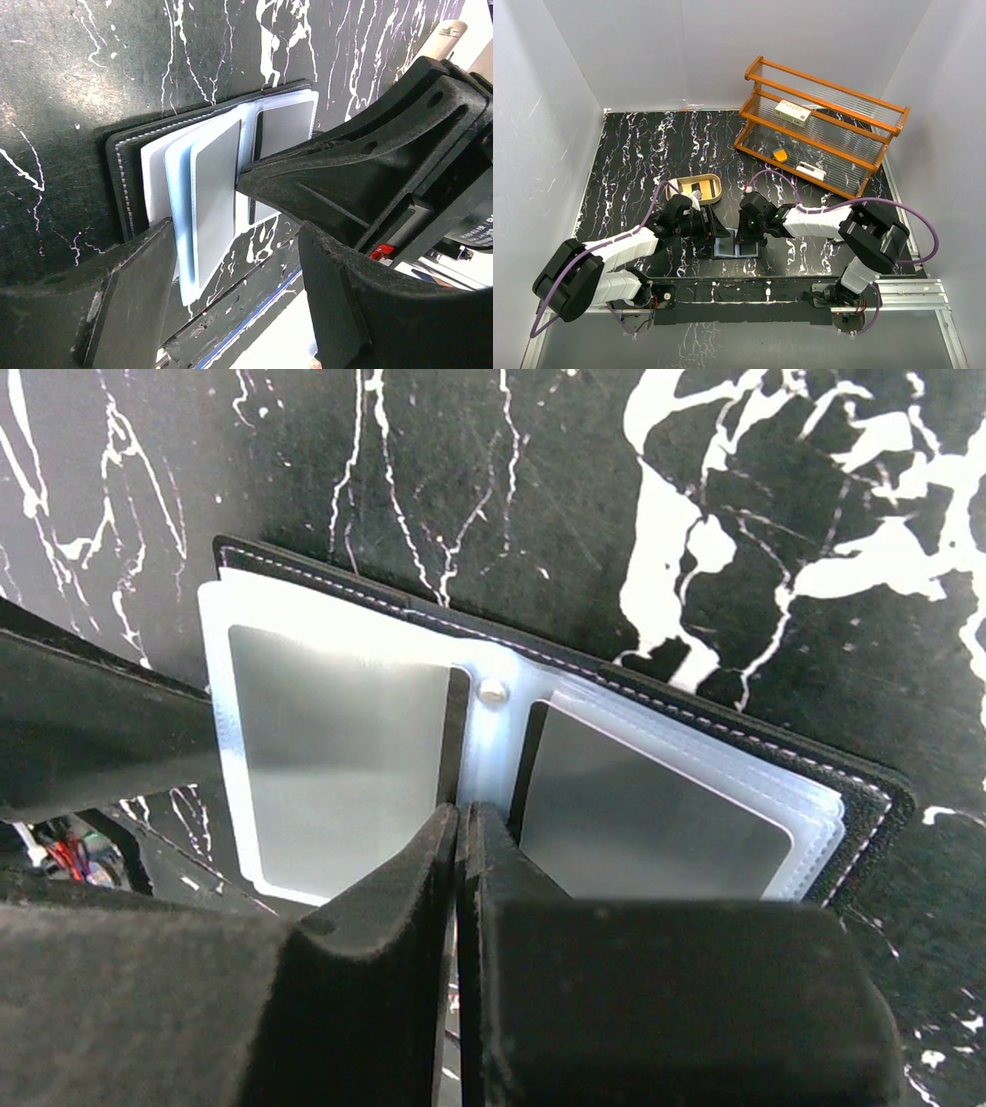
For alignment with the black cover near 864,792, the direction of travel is right.
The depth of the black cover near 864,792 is 99 mm.
